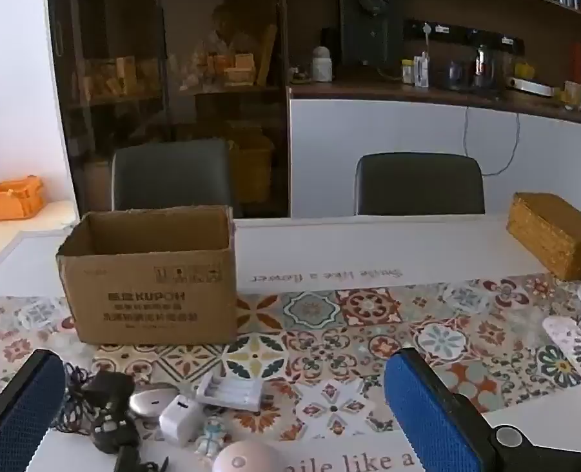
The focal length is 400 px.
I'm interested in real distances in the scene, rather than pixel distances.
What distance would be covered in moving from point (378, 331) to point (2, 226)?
169.2 cm

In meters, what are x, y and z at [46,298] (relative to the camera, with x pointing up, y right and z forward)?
(-0.113, -0.432, 0.610)

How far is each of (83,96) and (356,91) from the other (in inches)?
38.90

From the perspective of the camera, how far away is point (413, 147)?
4.379ft

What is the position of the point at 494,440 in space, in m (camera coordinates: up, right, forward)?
(-0.044, 0.048, 0.072)

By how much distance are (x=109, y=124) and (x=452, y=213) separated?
1211mm

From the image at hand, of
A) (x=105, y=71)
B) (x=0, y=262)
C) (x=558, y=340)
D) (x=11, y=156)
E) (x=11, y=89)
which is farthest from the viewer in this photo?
(x=11, y=156)

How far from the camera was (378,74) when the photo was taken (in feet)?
5.130

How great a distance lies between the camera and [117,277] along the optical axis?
0.461m

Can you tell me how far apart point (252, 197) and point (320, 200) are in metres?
0.309

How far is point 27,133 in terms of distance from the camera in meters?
1.564

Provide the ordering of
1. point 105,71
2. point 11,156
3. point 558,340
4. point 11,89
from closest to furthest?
point 558,340
point 105,71
point 11,89
point 11,156

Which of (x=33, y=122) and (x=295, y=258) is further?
(x=33, y=122)

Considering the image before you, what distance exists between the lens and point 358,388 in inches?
18.49

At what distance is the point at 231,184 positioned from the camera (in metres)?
1.197

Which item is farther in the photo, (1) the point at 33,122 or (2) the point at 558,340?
(1) the point at 33,122

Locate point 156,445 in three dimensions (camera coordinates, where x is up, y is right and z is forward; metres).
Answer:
(-0.233, -0.140, 0.377)

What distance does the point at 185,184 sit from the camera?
117.3cm

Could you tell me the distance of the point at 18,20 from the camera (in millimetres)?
1332

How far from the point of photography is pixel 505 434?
0.239ft

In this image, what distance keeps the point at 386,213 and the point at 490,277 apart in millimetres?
327

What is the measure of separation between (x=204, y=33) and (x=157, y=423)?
1266 millimetres

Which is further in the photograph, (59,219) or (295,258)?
(59,219)
